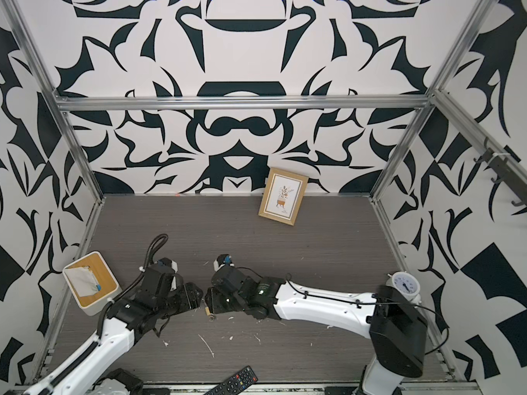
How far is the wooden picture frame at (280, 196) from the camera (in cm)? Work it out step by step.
Edges: (272, 220), (287, 171)
Actual size ≈ 19.5 cm
Size in the image = √((287 - 272)² + (220 - 171)²) = 51 px
Focal length ≈ 290 px
Distance = focal length × actual size / size in the image = 290 × 19.5 / 51 = 110.9 cm
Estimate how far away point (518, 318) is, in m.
0.683
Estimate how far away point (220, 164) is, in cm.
117.2
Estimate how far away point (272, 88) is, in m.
0.943
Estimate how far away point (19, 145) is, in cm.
80.6
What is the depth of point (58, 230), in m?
1.001
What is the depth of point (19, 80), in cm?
81.0
